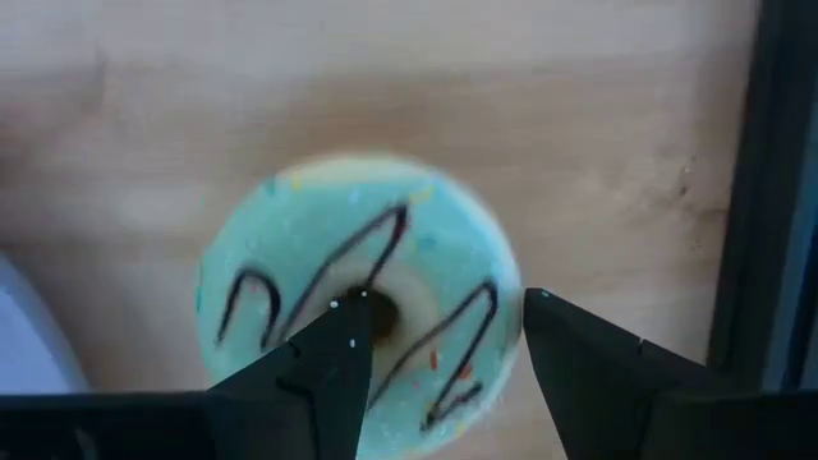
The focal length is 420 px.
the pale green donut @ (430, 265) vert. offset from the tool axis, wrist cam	1.5 cm up
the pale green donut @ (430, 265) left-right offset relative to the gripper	0.5 cm to the left
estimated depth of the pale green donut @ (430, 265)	9.6 cm
